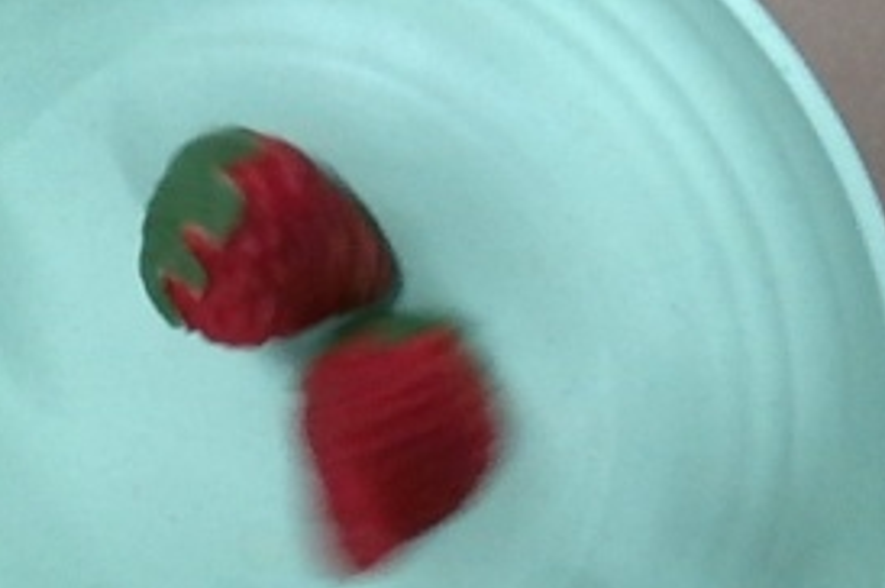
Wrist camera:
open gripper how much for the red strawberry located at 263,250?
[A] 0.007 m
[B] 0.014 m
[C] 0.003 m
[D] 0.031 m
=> D
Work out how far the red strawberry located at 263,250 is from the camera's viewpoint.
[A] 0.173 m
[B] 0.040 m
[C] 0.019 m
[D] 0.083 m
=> A
